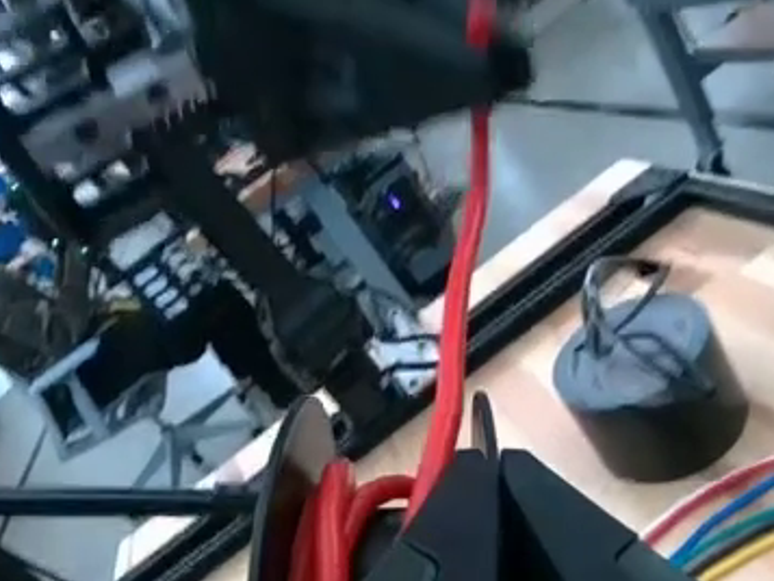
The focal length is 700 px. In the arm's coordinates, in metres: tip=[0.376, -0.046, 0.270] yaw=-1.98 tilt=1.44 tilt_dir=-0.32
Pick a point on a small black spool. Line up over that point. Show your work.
Small black spool: at (647, 382)
Where the gripper would land: below the picture
Gap right in the picture: about 0.021 m
Gap up in the picture: about 0.270 m
Picture right, in the arm's axes = (cos(yaw), sin(yaw)) = (cos(-1.98), sin(-1.98)) = (-0.398, -0.917)
Picture up, in the arm's axes = (-sin(yaw), cos(yaw)) = (0.917, -0.398)
Move = gap right * picture right + gap up * picture up = 0.021 * (-0.398, -0.917) + 0.270 * (0.917, -0.398) = (0.239, -0.127) m
Goal = tip + move = (0.376, -0.046) + (0.239, -0.127) = (0.615, -0.173) m
Length of the move = sqrt(0.239^2 + (-0.127)^2) = 0.271 m
Already lined up (within 0.02 m)? 0.271 >= 0.02, so no
